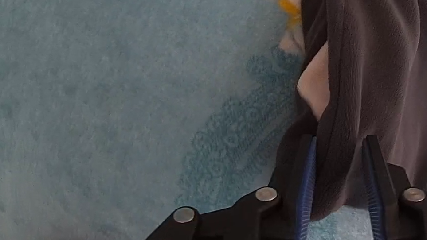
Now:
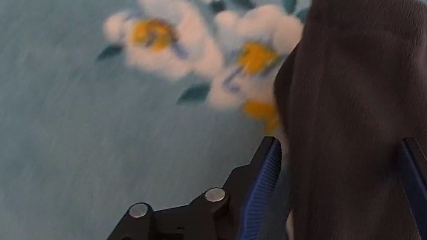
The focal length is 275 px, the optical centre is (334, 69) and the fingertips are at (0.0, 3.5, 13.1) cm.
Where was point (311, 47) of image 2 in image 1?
out of view
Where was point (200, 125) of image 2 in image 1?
[247, 0]
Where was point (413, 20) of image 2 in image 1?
out of view
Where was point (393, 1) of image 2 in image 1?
out of view
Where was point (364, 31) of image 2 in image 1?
out of view
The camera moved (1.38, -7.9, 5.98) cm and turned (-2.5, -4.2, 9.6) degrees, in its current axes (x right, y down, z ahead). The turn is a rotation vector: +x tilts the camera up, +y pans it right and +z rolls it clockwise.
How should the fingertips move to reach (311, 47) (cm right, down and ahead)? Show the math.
Same point in image 1: out of view, so can't triangulate
Depth ≈ 11.8 cm
Right of the camera = (x - centre x) × depth / focal length = (311 - 334) × 11.8 / 275 = -1.0 cm
Down from the camera = (y - centre y) × depth / focal length = (47 - 69) × 11.8 / 275 = -0.9 cm
From the fingertips = (right, down, depth) - fingertips = (-1.0, -0.9, 11.8) - (0.0, 3.5, 13.1) = (-1.0, -4.4, -1.3) cm
Between the fingers? no
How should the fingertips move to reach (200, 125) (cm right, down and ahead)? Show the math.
Same point in image 1: (247, 0)
Lens distortion: too large to triangulate
Depth ≈ 13.3 cm
Right of the camera ≈ -7.2 cm
Down from the camera ≈ 3.0 cm
From the fingertips = (right, down, depth) - fingertips = (-7.2, 3.0, 13.3) - (0.0, 3.5, 13.1) = (-7.2, -0.5, 0.2) cm
Between the fingers? no
